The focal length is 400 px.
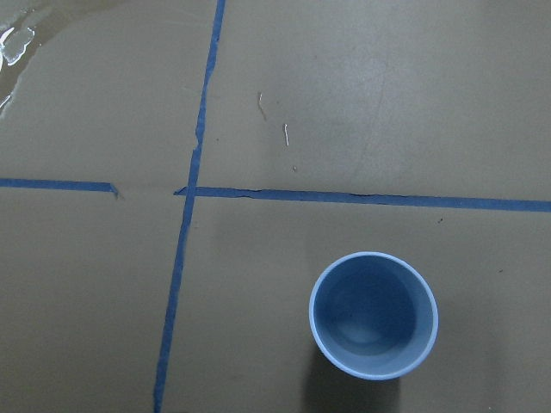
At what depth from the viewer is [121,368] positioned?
365mm

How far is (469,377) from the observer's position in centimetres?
32.5

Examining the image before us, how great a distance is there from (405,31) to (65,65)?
15.32 inches

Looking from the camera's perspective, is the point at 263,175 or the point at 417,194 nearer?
the point at 417,194

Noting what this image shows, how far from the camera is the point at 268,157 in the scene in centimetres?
40.2

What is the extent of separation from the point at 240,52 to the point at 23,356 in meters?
0.380

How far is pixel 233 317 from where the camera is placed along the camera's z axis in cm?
36.4

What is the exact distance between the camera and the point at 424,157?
0.380m

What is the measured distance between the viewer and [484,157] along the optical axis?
37.2 cm

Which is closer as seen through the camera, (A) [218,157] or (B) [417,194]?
(B) [417,194]

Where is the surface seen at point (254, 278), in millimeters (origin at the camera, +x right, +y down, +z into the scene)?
(-21, 68, 371)

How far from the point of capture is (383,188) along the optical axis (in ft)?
1.238

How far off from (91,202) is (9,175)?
11.0 cm

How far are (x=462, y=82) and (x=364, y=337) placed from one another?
266 millimetres

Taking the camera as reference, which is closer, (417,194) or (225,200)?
(417,194)

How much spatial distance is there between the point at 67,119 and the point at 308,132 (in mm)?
274

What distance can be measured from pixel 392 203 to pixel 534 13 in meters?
0.251

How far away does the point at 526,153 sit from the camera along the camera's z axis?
368mm

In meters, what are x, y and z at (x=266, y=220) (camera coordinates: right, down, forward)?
(-0.010, 0.015, 0.385)

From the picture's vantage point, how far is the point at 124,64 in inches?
18.08

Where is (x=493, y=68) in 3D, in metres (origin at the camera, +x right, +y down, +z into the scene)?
(0.216, -0.136, 0.395)
